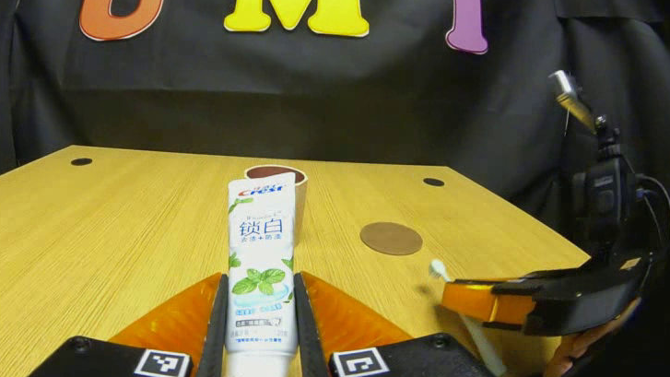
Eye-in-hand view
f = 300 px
**Question:** In this photo, does the coaster at (392, 237) lie less than 90 cm from the point the shot was taken from?
**Answer:** yes

**Question:** In this photo, does the toothpaste at (259, 281) lie less than 6 cm from the point the shot was taken from?
**Answer:** no

**Question:** In this photo, does the spot at pixel (119, 306) lie less than 44 cm from the point the shot was taken from?
**Answer:** yes

**Question:** In this photo, does the spot at pixel (287, 319) lie less than 5.1 cm from the point the shot was taken from?
**Answer:** no

